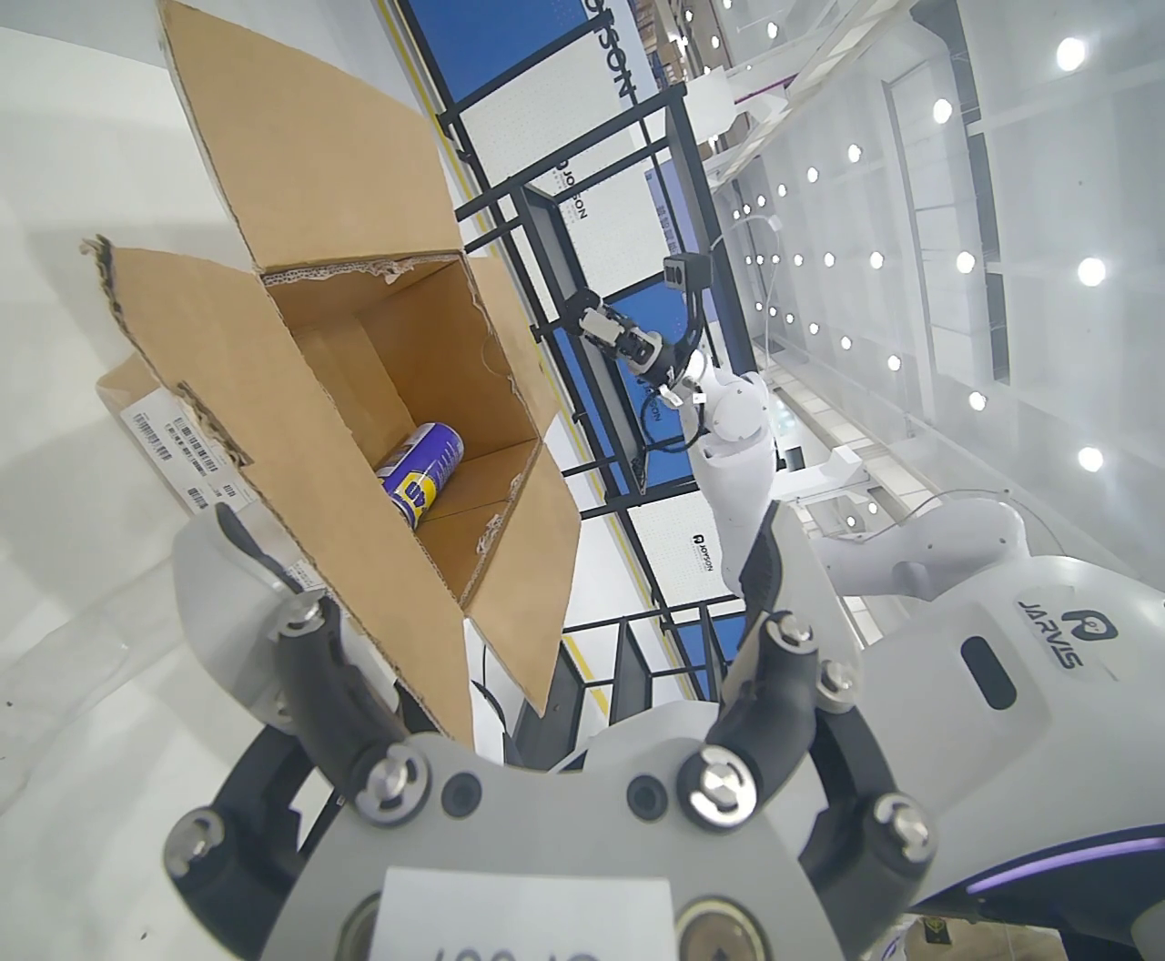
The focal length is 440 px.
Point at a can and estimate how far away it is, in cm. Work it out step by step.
Pixel: (420, 470)
Edges: (396, 454), (445, 487)
Apparent span = sqrt((445 - 396)**2 + (487 - 454)**2) = 59 px
Real span ~ 6.1 cm
Distance = focal length * real span / apparent span = 440 * 6.1 / 59 = 45.5 cm
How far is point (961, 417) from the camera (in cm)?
414.9
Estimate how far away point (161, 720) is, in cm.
24.4
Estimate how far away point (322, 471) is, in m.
0.184
